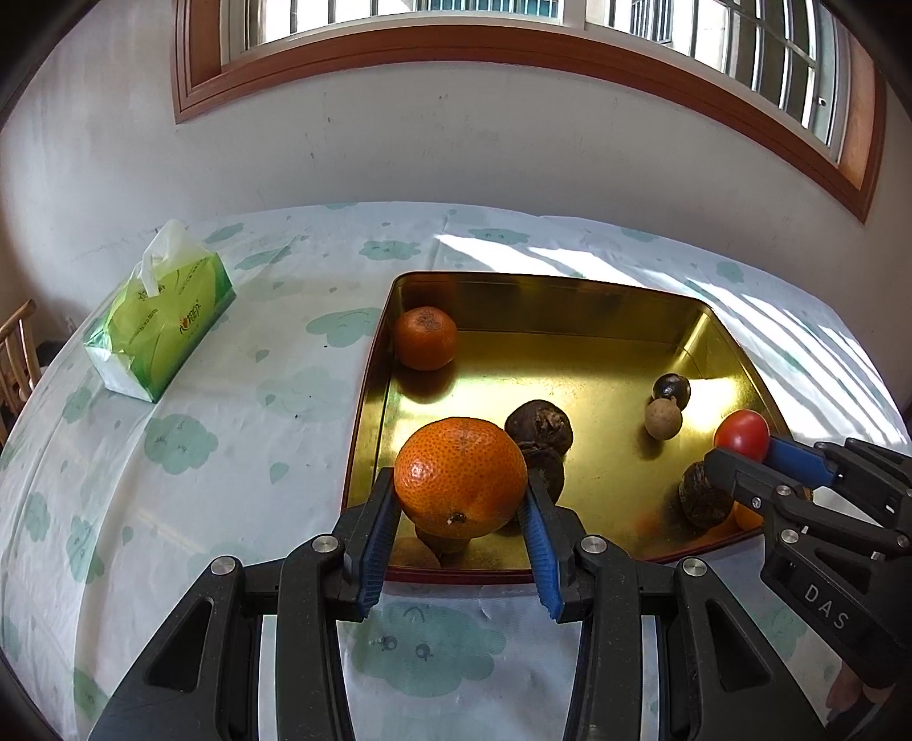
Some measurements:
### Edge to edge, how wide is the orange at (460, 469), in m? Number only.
0.040

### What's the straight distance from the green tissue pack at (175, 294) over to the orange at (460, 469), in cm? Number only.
27.3

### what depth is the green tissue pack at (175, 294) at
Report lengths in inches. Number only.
8.2

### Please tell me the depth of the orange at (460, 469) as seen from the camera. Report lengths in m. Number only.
0.096

